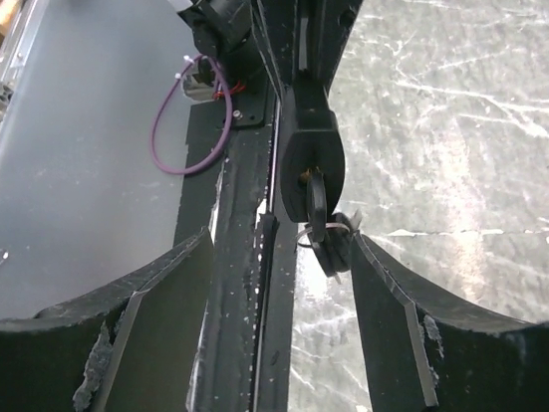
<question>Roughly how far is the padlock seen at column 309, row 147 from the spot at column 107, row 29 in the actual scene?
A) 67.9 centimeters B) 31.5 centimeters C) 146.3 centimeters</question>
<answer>A) 67.9 centimeters</answer>
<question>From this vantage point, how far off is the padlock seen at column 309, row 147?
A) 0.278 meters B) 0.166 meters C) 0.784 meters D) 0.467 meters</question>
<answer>B) 0.166 meters</answer>
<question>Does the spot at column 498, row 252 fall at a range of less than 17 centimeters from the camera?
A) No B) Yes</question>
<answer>A) No</answer>
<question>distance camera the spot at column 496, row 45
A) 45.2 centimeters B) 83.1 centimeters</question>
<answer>A) 45.2 centimeters</answer>
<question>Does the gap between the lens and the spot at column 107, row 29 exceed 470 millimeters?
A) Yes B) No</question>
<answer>A) Yes</answer>
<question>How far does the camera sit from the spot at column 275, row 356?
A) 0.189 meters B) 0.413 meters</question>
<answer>B) 0.413 meters</answer>
